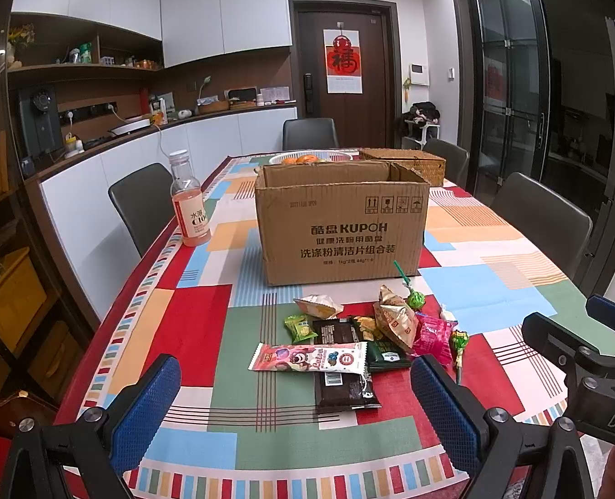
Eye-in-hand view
The spot at pixel (153, 127) and the spot at pixel (196, 336): which of them is farther from the lens? -> The spot at pixel (153, 127) is further away.
The spot at pixel (296, 209) and the spot at pixel (446, 415): which of them is farther from the lens? -> The spot at pixel (296, 209) is further away.
The spot at pixel (359, 49) and the spot at pixel (213, 315): which of them is farther from the lens? -> The spot at pixel (359, 49) is further away.
I want to know how far the spot at pixel (260, 213) is from the camera. Roughly is fine. -> I'd estimate 35 centimetres.
Between the spot at pixel (213, 315) and the spot at pixel (446, 415), how far is it? Roughly is fine. -> 34 centimetres or so.
